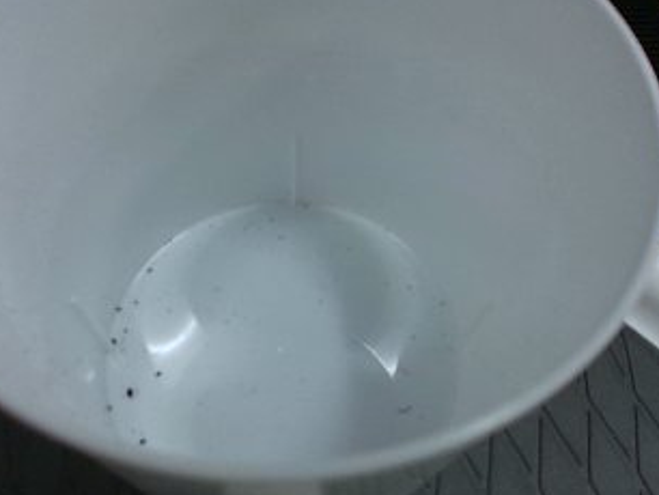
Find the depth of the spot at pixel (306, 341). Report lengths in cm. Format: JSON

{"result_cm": 12.2}

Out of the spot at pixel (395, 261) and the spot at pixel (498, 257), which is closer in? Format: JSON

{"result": "spot at pixel (498, 257)"}

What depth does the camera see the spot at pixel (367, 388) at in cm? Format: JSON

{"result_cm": 11.9}

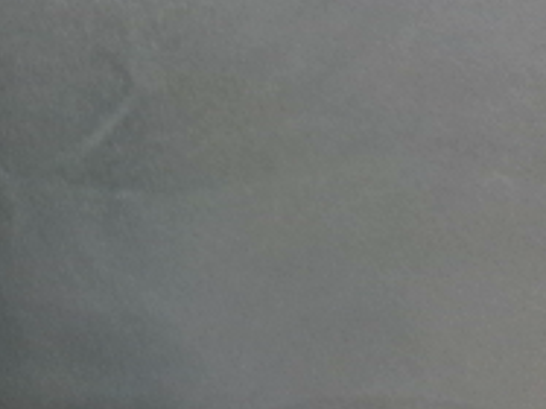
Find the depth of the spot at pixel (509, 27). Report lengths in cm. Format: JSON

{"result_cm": 32.8}

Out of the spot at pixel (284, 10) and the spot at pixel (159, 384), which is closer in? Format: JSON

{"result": "spot at pixel (284, 10)"}

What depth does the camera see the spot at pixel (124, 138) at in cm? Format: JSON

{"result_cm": 32.7}

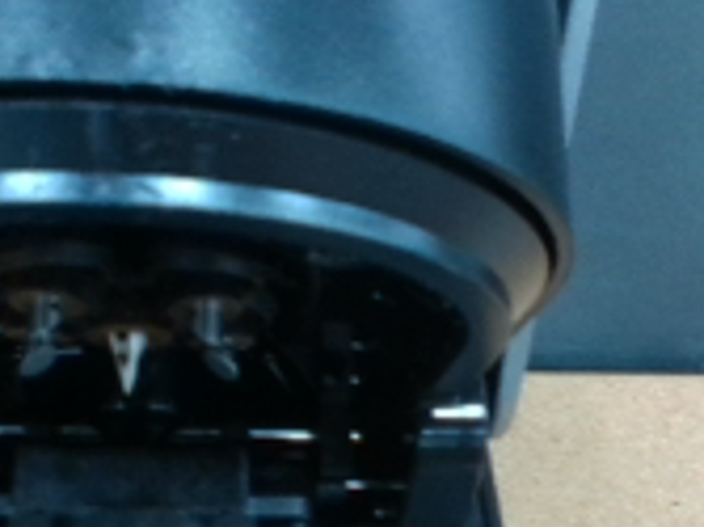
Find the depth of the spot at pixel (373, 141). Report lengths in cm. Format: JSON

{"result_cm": 12.1}

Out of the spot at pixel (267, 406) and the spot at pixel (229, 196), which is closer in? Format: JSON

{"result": "spot at pixel (229, 196)"}

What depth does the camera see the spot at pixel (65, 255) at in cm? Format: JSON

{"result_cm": 14.5}

